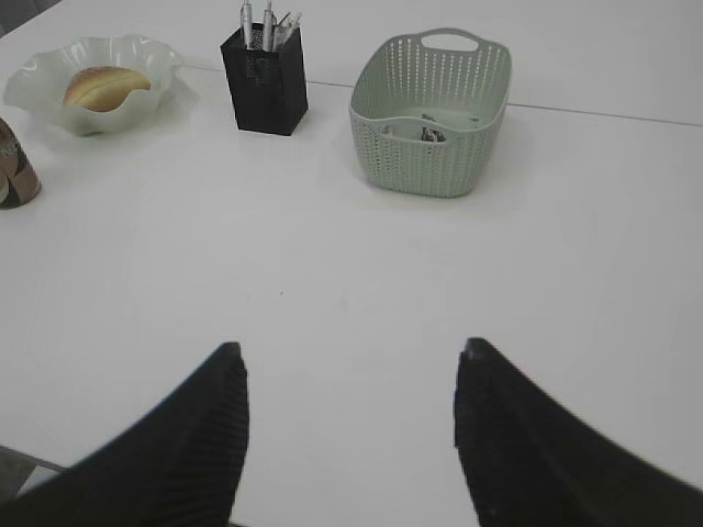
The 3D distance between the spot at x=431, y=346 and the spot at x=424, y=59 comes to 390 mm.
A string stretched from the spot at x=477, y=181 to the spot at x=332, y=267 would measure 189 mm.
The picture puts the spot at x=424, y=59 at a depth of 671 mm.
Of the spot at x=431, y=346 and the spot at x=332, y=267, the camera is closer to the spot at x=431, y=346.
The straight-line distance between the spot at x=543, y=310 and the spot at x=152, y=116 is 546 mm.
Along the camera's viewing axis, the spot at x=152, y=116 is 716 mm out.
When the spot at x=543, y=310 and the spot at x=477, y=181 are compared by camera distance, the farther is the spot at x=477, y=181.
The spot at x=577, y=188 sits 578 mm from the camera.
